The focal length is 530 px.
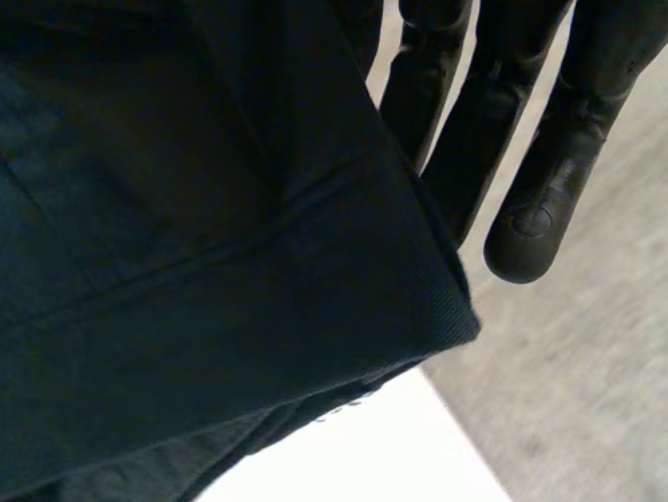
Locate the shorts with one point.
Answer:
(133, 218)

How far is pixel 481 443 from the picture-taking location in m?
0.72

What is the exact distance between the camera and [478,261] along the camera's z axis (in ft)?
2.45

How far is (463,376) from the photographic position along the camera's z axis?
74.5 cm

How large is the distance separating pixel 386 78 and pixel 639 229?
455mm

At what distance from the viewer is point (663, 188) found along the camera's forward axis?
0.61 meters

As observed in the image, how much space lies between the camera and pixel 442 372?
0.77 m

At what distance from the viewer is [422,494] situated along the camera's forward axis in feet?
2.00

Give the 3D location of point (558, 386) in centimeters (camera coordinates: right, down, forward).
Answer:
(29.1, 17.5, 66.5)

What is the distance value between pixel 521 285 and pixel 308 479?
0.38m

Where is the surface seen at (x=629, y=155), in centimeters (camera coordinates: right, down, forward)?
(36.6, -11.8, 63.7)

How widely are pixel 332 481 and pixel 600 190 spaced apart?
479 millimetres

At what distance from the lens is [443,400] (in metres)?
0.76

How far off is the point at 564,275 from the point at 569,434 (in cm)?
20.4

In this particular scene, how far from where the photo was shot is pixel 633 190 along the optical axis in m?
0.63
